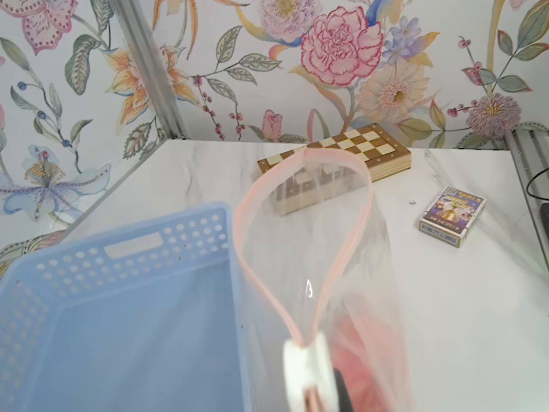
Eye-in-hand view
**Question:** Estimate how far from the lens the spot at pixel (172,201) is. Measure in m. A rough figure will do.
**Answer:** about 0.61 metres

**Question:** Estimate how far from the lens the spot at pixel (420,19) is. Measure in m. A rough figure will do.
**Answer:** about 0.53 metres

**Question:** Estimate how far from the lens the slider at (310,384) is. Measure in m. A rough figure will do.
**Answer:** about 0.08 metres

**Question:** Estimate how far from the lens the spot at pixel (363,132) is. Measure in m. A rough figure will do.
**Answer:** about 0.61 metres

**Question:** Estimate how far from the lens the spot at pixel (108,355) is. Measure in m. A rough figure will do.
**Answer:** about 0.41 metres

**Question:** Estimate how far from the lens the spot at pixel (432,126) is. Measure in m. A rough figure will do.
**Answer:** about 0.63 metres

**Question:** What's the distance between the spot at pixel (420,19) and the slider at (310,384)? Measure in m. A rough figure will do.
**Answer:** about 0.61 metres

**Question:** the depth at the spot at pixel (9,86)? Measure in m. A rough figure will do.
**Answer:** about 0.57 metres

